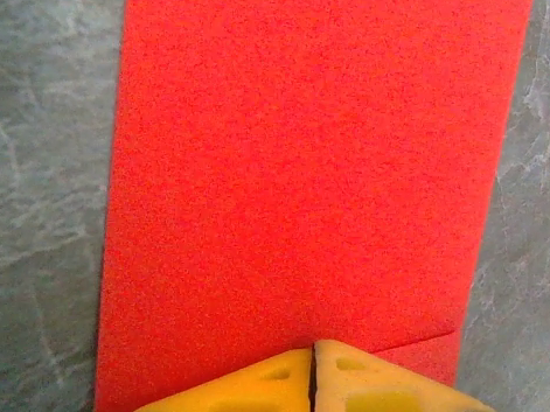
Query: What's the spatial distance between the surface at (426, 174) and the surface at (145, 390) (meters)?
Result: ~0.073 meters
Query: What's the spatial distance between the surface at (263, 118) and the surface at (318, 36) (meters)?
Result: ~0.018 meters
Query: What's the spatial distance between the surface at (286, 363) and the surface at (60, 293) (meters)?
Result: ~0.039 meters
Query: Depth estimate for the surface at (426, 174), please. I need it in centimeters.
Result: ~10.5 centimeters
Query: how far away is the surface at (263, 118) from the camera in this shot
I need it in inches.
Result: ~3.0 inches
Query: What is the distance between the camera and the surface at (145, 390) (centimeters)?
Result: ~7.4 centimeters
